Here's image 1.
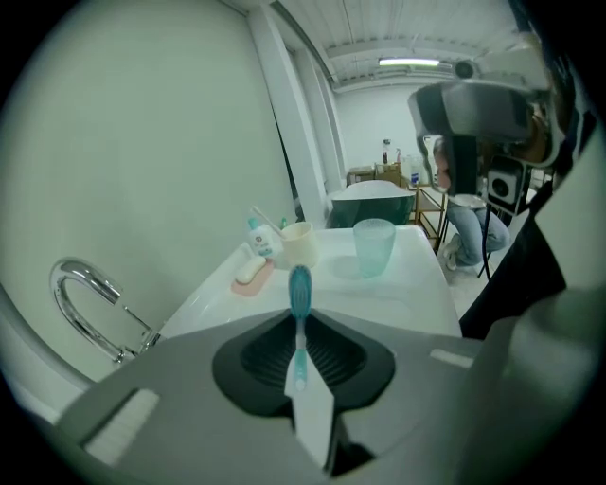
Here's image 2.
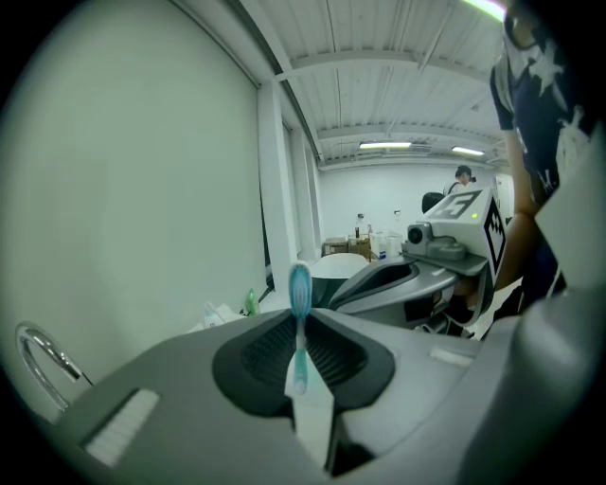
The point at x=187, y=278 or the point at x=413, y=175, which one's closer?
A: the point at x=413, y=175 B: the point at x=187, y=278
B
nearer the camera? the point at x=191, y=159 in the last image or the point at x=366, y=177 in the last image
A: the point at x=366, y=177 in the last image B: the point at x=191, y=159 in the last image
B
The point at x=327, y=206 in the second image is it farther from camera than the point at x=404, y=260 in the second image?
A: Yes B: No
A
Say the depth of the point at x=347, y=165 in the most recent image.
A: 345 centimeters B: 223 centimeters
A
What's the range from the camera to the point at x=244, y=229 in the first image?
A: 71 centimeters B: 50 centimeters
A
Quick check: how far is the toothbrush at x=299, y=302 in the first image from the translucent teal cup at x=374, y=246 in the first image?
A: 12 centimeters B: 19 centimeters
B
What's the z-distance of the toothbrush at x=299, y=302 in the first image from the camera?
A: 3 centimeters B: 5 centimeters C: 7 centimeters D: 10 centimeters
D
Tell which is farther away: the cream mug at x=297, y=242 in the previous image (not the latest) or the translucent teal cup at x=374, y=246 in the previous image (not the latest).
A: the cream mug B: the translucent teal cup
A
